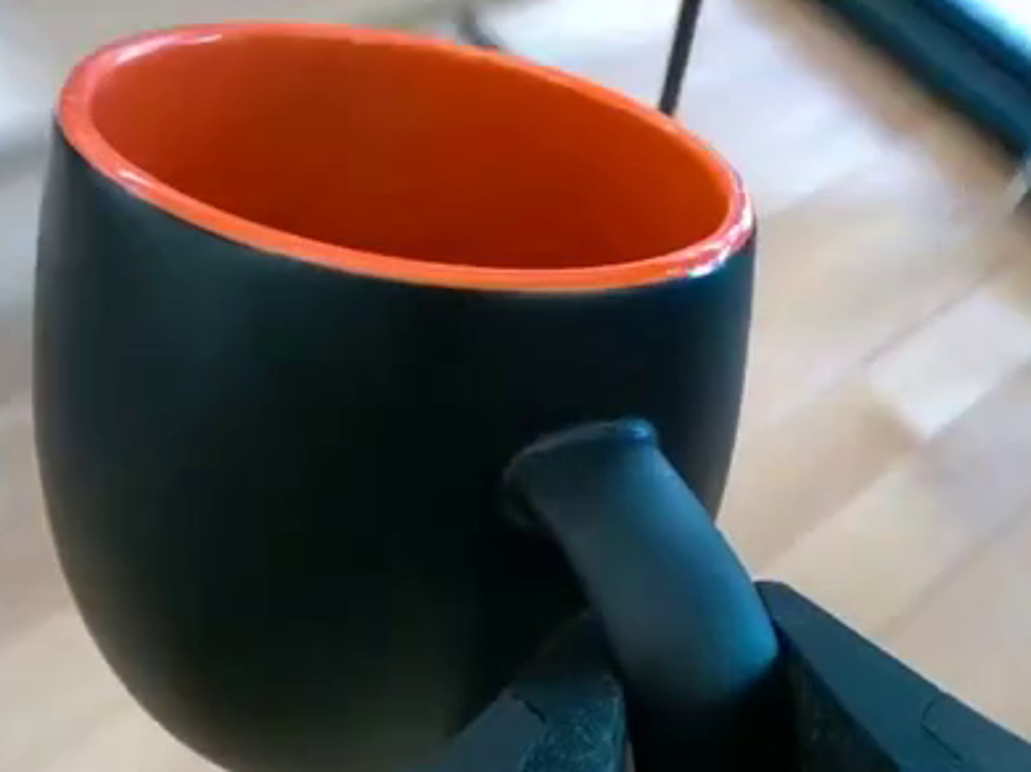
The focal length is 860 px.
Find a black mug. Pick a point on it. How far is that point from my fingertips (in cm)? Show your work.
Where the fingertips would meet: pixel (689, 615), depth ≈ 11.0 cm
Black mug: pixel (366, 260), depth ≈ 8.2 cm
Ahead = object depth - fingertip depth = 8.2 - 11.0 = -2.8 cm
Right of the fingertips ≈ -3.4 cm
Down from the fingertips ≈ -3.9 cm
Distance = sqrt(ahead^2 + right^2 + down^2) = sqrt((-2.8)^2 + (-3.4)^2 + (-3.9)^2) = 5.9 cm
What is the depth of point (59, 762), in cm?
28.0
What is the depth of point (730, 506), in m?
0.361
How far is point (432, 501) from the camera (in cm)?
8.9
